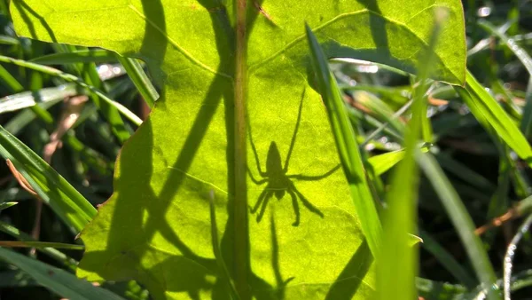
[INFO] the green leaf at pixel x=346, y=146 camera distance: 17.5 centimetres
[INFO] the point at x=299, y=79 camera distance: 19.3 centimetres
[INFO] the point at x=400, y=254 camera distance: 13.9 centimetres
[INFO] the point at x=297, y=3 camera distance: 19.0 centimetres
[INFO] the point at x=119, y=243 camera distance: 19.8 centimetres
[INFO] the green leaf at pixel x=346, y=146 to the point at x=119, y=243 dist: 5.3 centimetres
